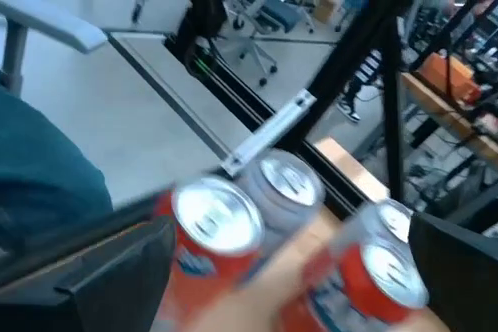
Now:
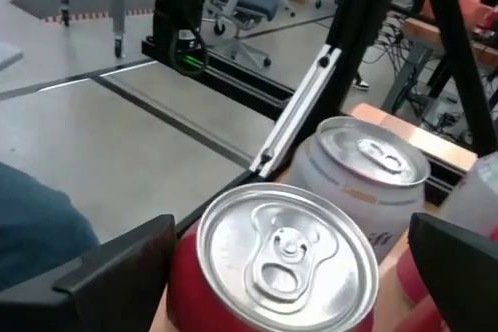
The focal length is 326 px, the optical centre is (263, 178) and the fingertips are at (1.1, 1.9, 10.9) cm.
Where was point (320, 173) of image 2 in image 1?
[255, 182]
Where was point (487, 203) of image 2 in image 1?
[359, 232]
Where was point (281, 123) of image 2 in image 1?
[254, 138]
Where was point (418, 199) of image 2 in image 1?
[305, 212]
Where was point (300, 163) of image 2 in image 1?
[246, 174]
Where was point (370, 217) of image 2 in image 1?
[274, 214]
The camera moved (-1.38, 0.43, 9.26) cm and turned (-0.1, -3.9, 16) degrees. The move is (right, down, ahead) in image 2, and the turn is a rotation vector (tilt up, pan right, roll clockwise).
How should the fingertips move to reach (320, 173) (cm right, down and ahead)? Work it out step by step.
Same point in image 1: (255, 182)
Lens distortion: small
Without the rotation = (255, 182) rotated by (0.1, 3.9, -16) degrees = (278, 180)
Shift in x = 278 - 320 = -42 px
Pixels from centre = 278 - 263 = 15 px
Depth = (focal length * move right - pixels from centre * move ahead) / shift = (326 * (-1.38) - 15 * 9.26) / (-42) = (-449.88 - 138.9) / (-42) = -588.78 / (-42) = 14.0 cm
Right of the camera = (x - centre x) * depth / focal length = (320 - 263) * 14.0 / 326 = 2.4 cm
Down from the camera = (y - centre y) * depth / focal length = (173 - 178) * 14.0 / 326 = -0.2 cm
Offset = (right, down, depth) - fingertips = (2.4, -0.2, 14.0) - (1.1, 1.9, 10.9) = (1.3, -2.1, 3.1) cm
If I closed now, would that point be between the fingertips? no
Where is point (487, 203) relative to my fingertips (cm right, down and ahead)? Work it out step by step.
Same point in image 1: (359, 232)
Lens distortion: small
Without the rotation = (359, 232) rotated by (0.1, 3.9, -16) degrees = (395, 200)
Shift in x = 395 - 487 = -92 px
Pixels from centre = 395 - 263 = 132 px
Depth = (focal length * move right - pixels from centre * move ahead) / shift = (326 * (-1.38) - 132 * 9.26) / (-92) = (-449.88 - 1222.32) / (-92) = -1672.2 / (-92) = 18.2 cm
Right of the camera ~ 12.7 cm
Down from the camera ~ 1.4 cm
Offset = (right, down, depth) - fingertips = (12.7, 1.4, 18.2) - (1.1, 1.9, 10.9) = (11.6, -0.5, 7.3) cm
If I closed now, would that point be between the fingertips? no
